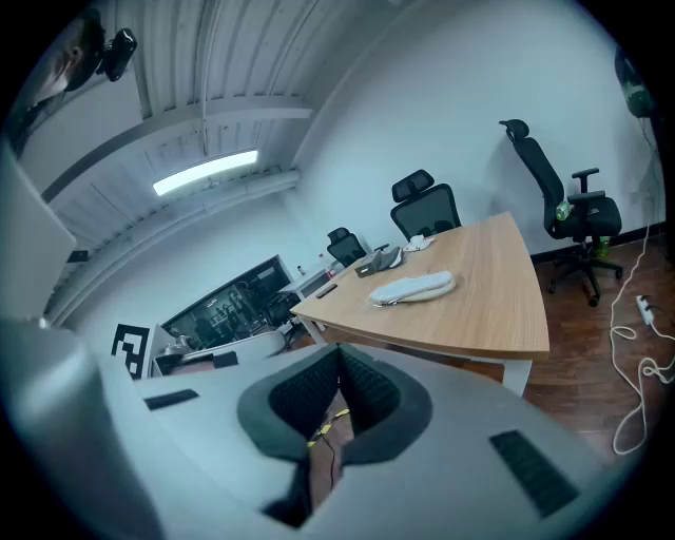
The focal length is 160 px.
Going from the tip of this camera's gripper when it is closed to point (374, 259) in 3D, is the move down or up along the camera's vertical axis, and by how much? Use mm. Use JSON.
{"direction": "up", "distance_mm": 101}

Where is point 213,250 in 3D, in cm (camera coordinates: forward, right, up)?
(234.7, -213.4, 31.2)

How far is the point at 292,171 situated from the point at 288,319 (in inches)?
100.94

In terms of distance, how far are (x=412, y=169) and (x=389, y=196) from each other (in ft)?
1.369

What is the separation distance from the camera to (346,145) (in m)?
1.710

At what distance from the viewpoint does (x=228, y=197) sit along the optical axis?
6.564ft

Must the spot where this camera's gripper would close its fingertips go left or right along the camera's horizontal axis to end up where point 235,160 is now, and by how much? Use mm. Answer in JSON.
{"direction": "left", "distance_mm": 1135}

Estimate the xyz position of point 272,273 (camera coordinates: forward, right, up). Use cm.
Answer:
(291.4, -122.9, -9.9)

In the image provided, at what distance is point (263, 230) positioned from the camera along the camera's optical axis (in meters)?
2.834

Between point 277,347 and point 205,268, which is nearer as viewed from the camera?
point 277,347

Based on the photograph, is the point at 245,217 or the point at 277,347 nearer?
the point at 277,347

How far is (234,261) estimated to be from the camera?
2527 millimetres

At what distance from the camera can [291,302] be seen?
93.60 inches

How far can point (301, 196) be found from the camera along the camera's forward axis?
2889mm

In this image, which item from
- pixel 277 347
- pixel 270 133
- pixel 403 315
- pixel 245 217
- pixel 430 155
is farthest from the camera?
pixel 245 217

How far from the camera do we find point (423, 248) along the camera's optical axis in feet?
2.535

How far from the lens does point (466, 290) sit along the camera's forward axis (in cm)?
32.8

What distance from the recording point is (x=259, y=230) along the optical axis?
9.189 feet

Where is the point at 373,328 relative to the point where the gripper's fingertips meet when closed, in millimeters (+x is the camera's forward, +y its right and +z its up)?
(311, 108, -113)

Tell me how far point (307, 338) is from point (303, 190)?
8.342 feet

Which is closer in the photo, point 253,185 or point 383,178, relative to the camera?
point 383,178

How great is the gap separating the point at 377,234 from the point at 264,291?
221.4 cm

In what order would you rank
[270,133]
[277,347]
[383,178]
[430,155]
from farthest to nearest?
[270,133] > [383,178] > [430,155] > [277,347]

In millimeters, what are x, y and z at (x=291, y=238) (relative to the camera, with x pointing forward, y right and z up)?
(3088, -909, 592)

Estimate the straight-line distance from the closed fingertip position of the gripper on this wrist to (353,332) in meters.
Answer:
0.431

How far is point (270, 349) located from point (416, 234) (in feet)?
4.379

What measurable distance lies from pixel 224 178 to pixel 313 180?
5.390ft
